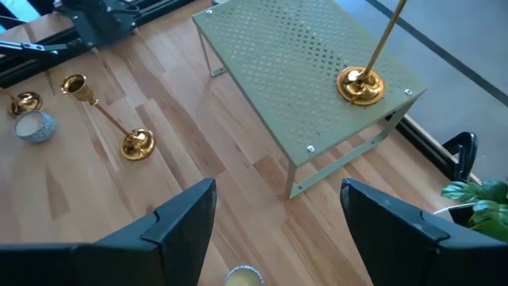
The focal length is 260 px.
**Question:** In which lateral direction, left or right, does the potted plant at <486, 210> sit relative to the gripper?
**Answer:** To reach the potted plant at <486, 210>, the hand has to go right.

**Question:** From the fingertips, how far forward (along the gripper axis) is the potted plant at <486, 210>?
**Answer:** Along the gripper's pointing direction, the potted plant at <486, 210> lies ahead of the fingertips by 17.6 cm.

